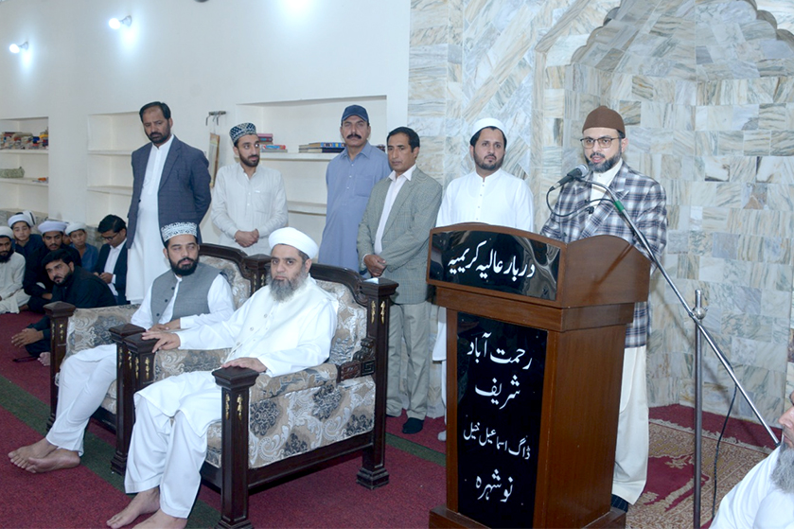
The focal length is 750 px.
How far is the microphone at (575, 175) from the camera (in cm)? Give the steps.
Edge pixels: (557, 185), (588, 167)
True size across the line of sight ~ 11.0 cm
Size in the image = sqrt((588 - 557)**2 + (185 - 167)**2) = 36 px
Distance from the camera = focal length * true size / size in the image = 750 * 11.0 / 36 = 229.2 cm
